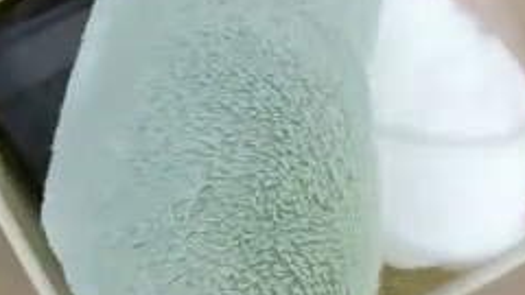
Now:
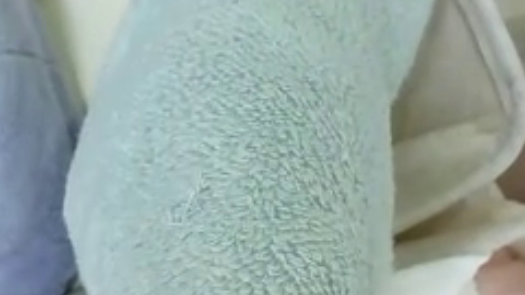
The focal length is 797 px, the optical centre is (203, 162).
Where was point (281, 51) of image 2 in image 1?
moved
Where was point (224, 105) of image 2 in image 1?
moved
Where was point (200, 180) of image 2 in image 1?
moved
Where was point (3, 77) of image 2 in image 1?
out of view
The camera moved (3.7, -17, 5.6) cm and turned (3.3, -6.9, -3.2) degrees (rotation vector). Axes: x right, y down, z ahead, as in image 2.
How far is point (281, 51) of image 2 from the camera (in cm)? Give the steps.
In image 1: it moved, so can't triangulate
Depth by eye ≈ 12.5 cm
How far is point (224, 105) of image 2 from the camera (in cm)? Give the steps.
In image 1: it moved, so can't triangulate
Depth by eye ≈ 11.8 cm
